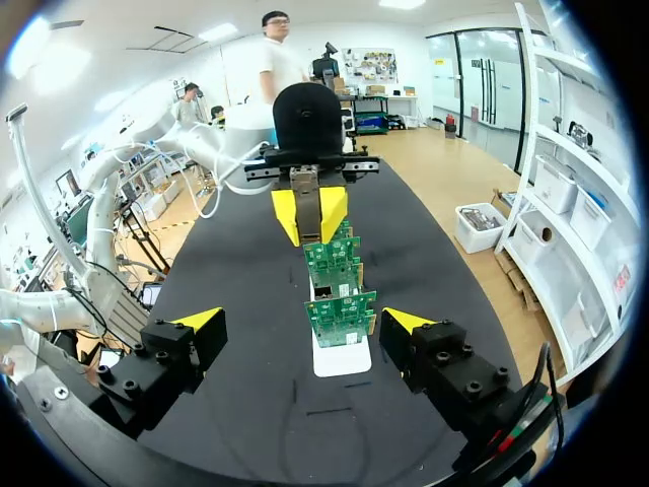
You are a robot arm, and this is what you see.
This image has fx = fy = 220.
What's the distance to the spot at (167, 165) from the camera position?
Somewhere near 373 cm.
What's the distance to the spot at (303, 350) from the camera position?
Somewhere near 29 cm.
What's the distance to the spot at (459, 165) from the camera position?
Somewhere near 224 cm.
